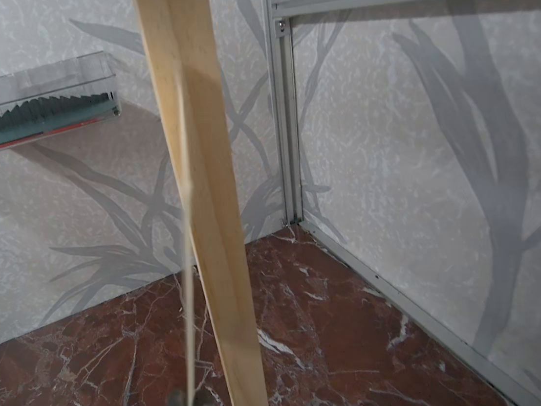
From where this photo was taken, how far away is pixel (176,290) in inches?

about 23.3 in

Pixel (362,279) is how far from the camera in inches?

about 23.2 in

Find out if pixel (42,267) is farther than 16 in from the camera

yep

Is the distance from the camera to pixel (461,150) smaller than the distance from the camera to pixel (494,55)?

nope

